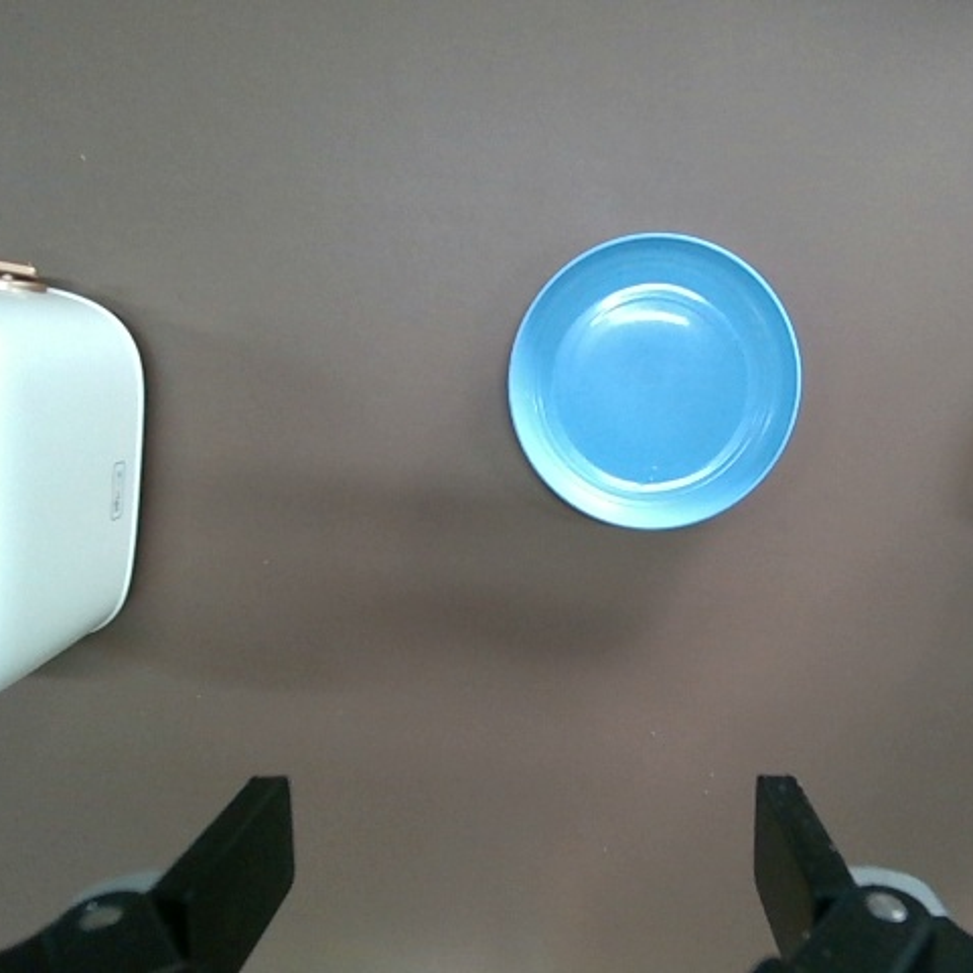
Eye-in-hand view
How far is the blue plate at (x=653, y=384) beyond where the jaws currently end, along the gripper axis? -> 0.395 meters
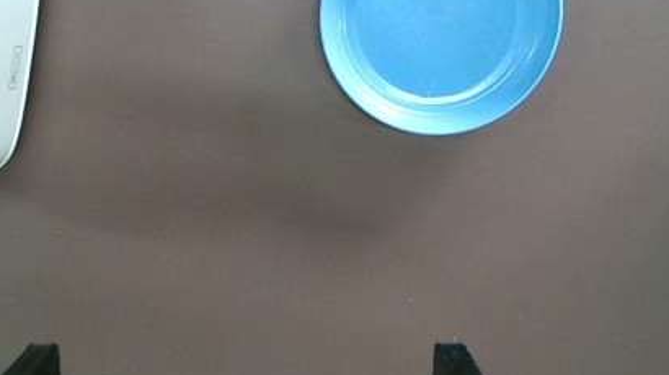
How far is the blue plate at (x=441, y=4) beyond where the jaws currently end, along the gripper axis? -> 0.385 meters
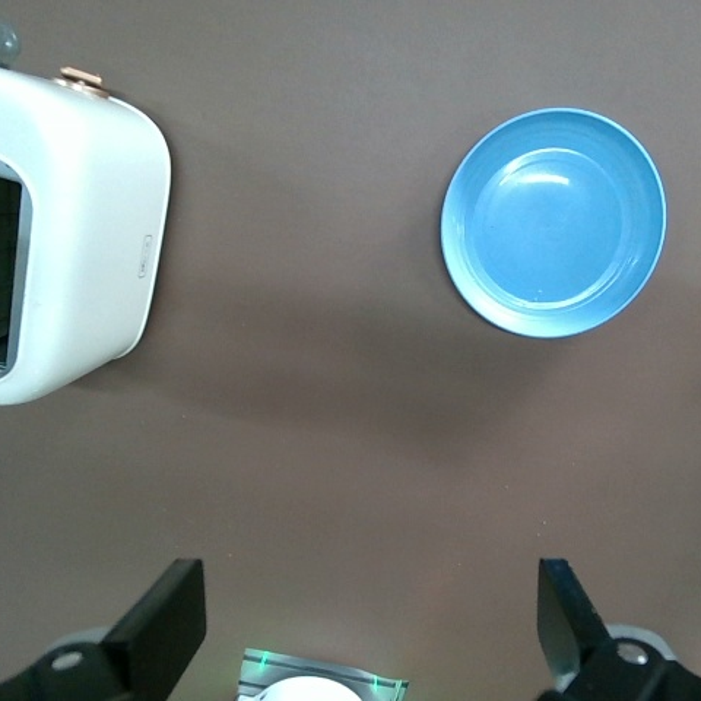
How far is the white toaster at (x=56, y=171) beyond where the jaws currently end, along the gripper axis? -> 0.202 meters
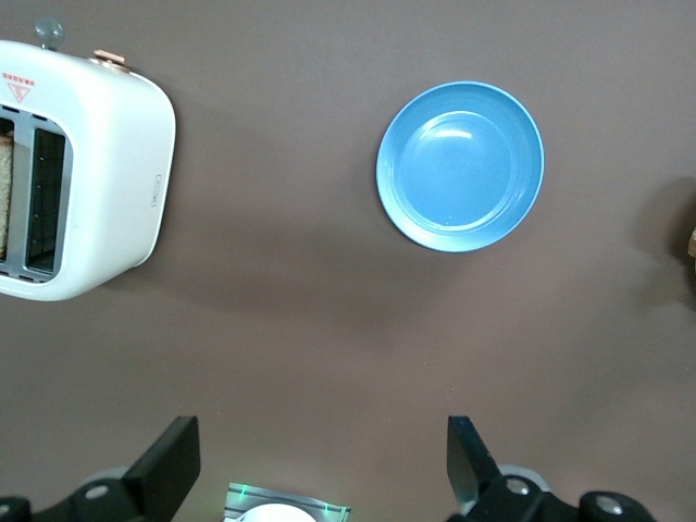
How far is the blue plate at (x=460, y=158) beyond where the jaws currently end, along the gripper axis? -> 0.365 meters
